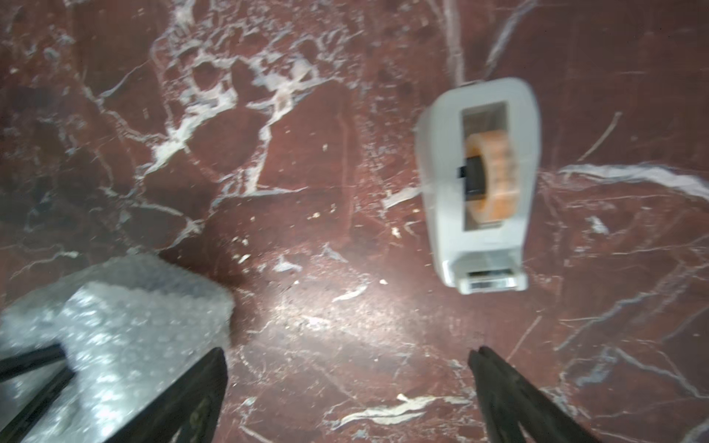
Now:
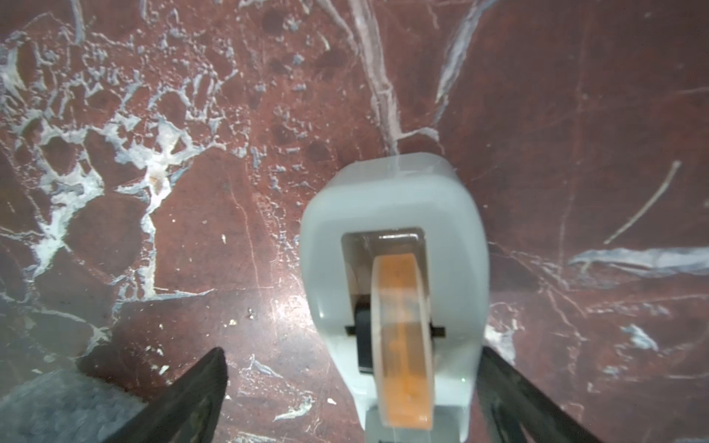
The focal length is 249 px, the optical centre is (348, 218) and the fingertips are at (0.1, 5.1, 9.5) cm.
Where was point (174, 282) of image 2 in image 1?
[275, 181]
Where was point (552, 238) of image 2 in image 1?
[548, 156]
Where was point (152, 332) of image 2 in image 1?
[243, 224]
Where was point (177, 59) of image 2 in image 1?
[320, 19]
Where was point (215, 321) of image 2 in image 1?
[301, 214]
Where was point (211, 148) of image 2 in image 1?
[330, 81]
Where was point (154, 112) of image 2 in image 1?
[293, 52]
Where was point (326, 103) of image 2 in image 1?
[418, 58]
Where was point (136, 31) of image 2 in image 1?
out of view
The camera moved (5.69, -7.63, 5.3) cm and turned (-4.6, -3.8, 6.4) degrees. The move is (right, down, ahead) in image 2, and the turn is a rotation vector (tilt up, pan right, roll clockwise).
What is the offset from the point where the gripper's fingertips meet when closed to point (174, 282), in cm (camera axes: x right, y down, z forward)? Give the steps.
Same point in image 1: (275, 181)
Lens distortion: small
Without the rotation = (275, 181) rotated by (4.6, 3.8, -6.4) degrees = (287, 169)
Shift in x = 287 − 174 = 113 px
Pixels from centre = 287 − 348 = -61 px
Depth = (focal length × move right − pixels from centre × move ahead) / shift = (249 × 5.69 − (-61) × 5.3) / 113 = (1416.81 − (-323.3)) / 113 = 1740.11 / 113 = 15.4 cm
Right of the camera ≈ -10.8 cm
Down from the camera ≈ 3.7 cm
Offset = (right, down, depth) − fingertips = (-10.8, 3.7, 15.4) − (0.1, 5.1, 9.5) = (-10.9, -1.4, 5.9) cm
Is that point where the fingertips would close? no
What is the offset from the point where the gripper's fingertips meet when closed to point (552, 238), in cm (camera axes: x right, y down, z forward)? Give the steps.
Same point in image 1: (548, 156)
Lens distortion: small
Without the rotation = (548, 156) rotated by (4.6, 3.8, -6.4) degrees = (573, 105)
Shift in y = 105 − 238 = -133 px
Pixels from centre = 105 − 218 = -113 px
Depth = (focal length × move down − pixels from centre × move ahead) / shift = (249 × (-7.63) − (-113) × 5.3) / (-133) = (-1899.87 − (-598.9)) / (-133) = -1300.97 / (-133) = 9.8 cm
Right of the camera = (x − centre x) × depth / focal length = (552 − 348) × 9.8 / 249 = 8.0 cm
Down from the camera = (y − centre y) × depth / focal length = (238 − 218) × 9.8 / 249 = 0.8 cm
Offset = (right, down, depth) − fingertips = (8.0, 0.8, 9.8) − (0.1, 5.1, 9.5) = (7.9, -4.3, 0.3) cm
Is that point where the fingertips would close? no
